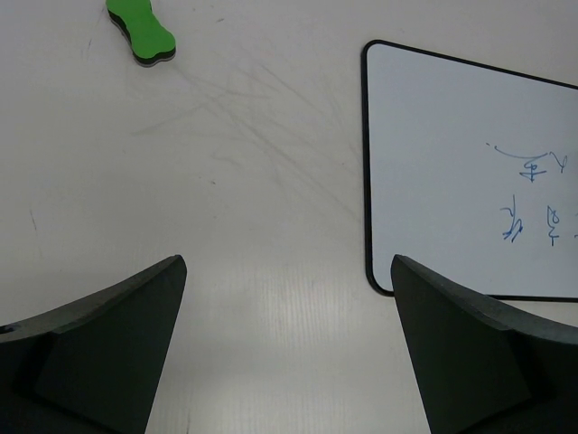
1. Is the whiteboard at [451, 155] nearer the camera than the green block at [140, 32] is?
Nope
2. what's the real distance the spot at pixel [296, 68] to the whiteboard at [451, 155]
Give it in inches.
7.9 in
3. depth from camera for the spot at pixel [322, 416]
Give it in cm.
31.5 cm
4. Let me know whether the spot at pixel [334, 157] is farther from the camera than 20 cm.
Yep
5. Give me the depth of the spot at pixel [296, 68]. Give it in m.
0.385 m
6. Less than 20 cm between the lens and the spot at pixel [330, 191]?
Nope
